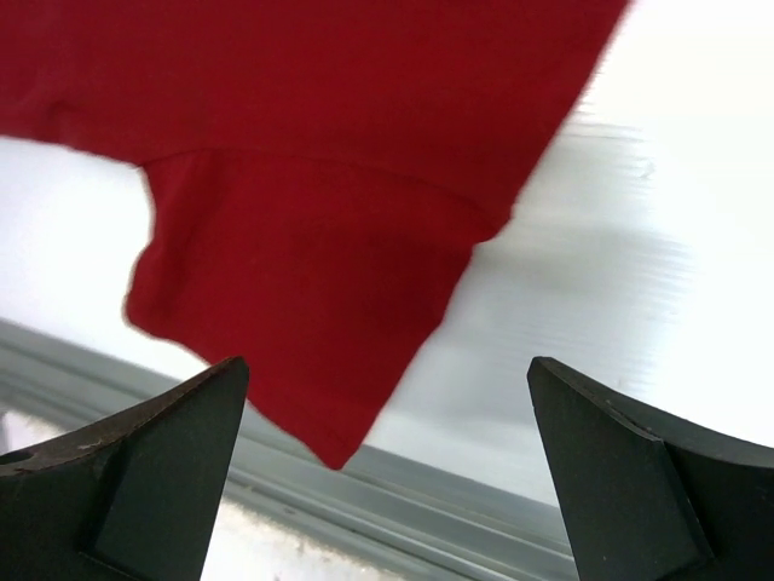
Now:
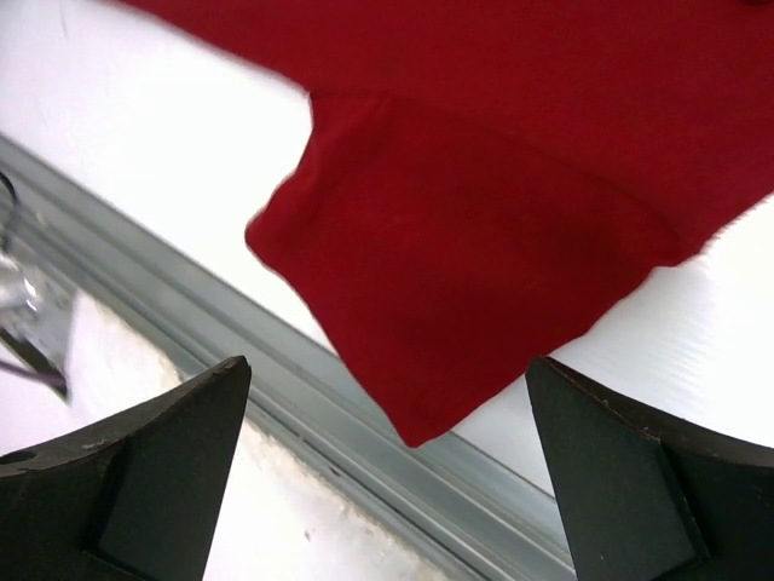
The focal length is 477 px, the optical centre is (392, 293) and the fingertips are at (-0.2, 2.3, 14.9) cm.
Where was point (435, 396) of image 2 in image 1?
[339, 416]
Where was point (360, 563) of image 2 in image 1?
out of view
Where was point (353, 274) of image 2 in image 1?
[231, 321]
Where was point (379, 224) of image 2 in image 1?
[236, 270]
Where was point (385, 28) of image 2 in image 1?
[180, 89]
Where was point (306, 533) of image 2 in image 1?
[276, 577]
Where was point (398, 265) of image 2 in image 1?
[267, 303]
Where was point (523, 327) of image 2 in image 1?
[388, 332]
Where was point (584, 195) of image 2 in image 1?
[397, 196]
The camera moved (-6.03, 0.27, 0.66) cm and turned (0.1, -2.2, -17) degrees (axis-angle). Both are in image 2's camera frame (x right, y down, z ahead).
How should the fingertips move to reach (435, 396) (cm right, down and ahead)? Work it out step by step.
Same point in image 1: (339, 416)
Lens distortion: small
Without the rotation = (339, 416) rotated by (-0.1, 2.2, 17) degrees = (324, 398)
Disparity in x = 324 - 435 = -111 px
Pixels from centre = 324 - 392 = -68 px
Depth = (focal length * move right - pixels from centre * move ahead) / disparity = (477 * (-6.03) - (-68) * 0.66) / (-111) = (-2876.31 - (-44.88)) / (-111) = -2831.43 / (-111) = 25.5 cm
Right of the camera = (x - centre x) * depth / focal length = (435 - 392) * 25.5 / 477 = 2.3 cm
Down from the camera = (y - centre y) * depth / focal length = (396 - 293) * 25.5 / 477 = 5.5 cm
From the fingertips = (right, down, depth) - fingertips = (2.3, 5.5, 25.5) - (-0.2, 2.3, 14.9) = (2.5, 3.2, 10.6) cm
Between the fingers? no
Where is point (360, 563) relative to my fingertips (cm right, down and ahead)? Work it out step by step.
Same point in image 1: out of view, so can't triangulate
Depth: about 28.4 cm
Right of the camera = (x - centre x) * depth / focal length = (360 - 392) * 28.4 / 477 = -1.9 cm
Down from the camera = (y - centre y) * depth / focal length = (563 - 293) * 28.4 / 477 = 16.1 cm
From the fingertips = (right, down, depth) - fingertips = (-1.9, 16.1, 28.4) - (-0.2, 2.3, 14.9) = (-1.7, 13.8, 13.5) cm
Between the fingers? no
